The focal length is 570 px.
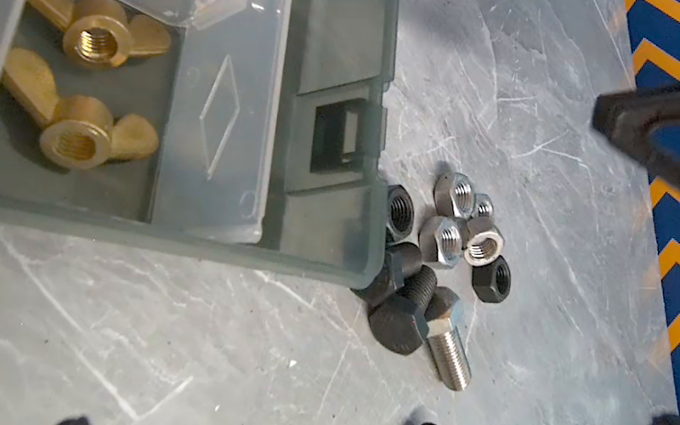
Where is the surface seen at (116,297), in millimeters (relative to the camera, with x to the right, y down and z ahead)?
(-69, 23, 188)

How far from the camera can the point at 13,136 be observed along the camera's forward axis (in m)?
0.164

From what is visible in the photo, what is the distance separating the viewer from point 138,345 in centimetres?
19.3

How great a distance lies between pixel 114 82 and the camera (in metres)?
0.185

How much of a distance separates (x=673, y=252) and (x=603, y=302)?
0.900ft

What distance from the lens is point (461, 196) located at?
330mm

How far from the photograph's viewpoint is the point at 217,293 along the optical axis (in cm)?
21.5

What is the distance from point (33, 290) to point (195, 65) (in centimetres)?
7.8

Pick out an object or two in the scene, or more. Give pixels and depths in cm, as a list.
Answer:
- silver screw [445,348]: 29.6 cm

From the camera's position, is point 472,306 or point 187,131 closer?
point 187,131

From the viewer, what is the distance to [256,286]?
0.228 metres

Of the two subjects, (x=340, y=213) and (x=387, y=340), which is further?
(x=387, y=340)

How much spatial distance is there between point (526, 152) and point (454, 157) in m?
0.103

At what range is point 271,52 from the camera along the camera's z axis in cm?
16.2

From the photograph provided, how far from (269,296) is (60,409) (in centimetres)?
7.9

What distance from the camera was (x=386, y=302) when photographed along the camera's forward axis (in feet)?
0.885

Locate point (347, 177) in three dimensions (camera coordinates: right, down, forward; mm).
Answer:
(3, -14, 217)

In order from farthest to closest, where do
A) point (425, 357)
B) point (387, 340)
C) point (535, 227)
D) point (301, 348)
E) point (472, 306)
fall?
point (535, 227), point (472, 306), point (425, 357), point (387, 340), point (301, 348)
